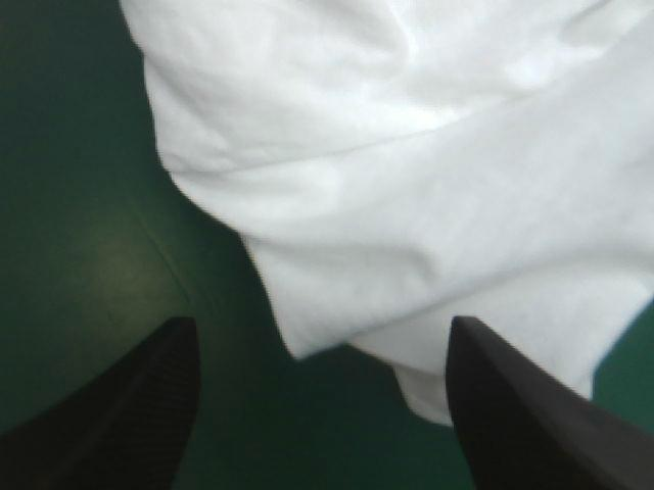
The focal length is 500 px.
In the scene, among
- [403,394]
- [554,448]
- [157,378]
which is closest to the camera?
[554,448]

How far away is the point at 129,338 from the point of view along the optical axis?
6.15 inches

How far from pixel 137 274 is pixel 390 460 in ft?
0.336

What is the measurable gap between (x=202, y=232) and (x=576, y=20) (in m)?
0.119

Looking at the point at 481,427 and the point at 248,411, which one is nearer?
the point at 481,427

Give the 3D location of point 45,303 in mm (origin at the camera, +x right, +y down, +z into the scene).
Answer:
(-83, 25, 153)

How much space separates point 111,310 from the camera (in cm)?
15.4

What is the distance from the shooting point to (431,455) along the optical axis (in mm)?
170

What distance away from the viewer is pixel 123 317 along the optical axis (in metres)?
0.154

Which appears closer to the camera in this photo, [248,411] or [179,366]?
[179,366]

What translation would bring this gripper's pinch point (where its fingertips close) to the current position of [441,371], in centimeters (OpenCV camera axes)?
(3.3, 1.2, 2.7)

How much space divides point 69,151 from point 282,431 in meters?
0.109

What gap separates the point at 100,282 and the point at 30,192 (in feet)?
0.106

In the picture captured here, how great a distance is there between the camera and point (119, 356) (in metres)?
0.157

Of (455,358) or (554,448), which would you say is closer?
(554,448)

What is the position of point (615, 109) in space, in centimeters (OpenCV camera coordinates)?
(8.1, -3.1, 14.1)

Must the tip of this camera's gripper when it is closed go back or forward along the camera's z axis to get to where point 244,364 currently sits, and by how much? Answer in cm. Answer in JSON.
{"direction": "forward", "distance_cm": 4.0}

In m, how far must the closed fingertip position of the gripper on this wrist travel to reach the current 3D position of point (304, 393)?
0.050

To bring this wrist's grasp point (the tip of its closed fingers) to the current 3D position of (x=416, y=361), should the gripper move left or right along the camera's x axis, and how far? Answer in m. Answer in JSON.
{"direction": "right", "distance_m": 0.026}

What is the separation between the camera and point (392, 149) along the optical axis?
0.136 meters

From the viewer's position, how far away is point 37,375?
0.159 m

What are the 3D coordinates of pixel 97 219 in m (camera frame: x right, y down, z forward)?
(-0.066, 0.000, 0.148)

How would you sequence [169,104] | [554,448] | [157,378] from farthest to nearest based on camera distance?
1. [169,104]
2. [157,378]
3. [554,448]

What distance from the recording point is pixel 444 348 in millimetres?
146

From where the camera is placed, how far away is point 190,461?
167mm

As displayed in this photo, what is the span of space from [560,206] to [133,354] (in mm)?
116

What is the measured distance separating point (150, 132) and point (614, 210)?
5.25 inches
